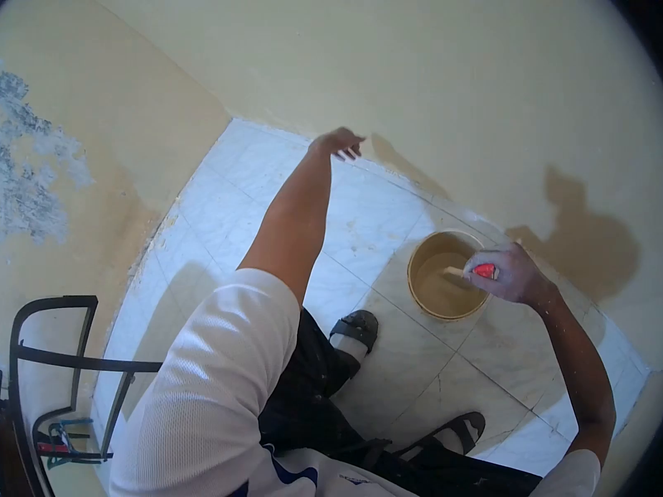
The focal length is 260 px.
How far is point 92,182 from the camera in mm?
851

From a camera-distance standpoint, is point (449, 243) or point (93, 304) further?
point (93, 304)

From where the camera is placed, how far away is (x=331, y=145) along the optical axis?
0.457m

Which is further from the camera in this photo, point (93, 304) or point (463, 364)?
point (93, 304)

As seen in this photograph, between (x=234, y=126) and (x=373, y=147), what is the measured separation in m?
0.935

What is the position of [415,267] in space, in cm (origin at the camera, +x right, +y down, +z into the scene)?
(21.6, 4.8, 62.7)

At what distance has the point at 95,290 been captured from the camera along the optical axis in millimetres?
1095

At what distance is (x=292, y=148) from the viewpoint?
37.71 inches

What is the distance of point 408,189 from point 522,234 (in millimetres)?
374

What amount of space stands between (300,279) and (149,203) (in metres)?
1.423

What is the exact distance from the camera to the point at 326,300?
73.4 cm

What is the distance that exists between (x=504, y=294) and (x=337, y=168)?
2.346 feet

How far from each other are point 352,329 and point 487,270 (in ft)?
1.360

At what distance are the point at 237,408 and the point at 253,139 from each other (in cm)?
123.6

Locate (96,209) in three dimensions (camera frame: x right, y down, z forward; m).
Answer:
(-1.279, -0.224, 0.941)

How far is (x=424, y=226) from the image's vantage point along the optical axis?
69.0 cm

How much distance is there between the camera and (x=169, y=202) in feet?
4.160

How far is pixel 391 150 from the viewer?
0.676 meters

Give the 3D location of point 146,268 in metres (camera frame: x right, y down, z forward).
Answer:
(-1.107, 0.117, 1.238)

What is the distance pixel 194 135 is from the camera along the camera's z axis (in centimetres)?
123.0
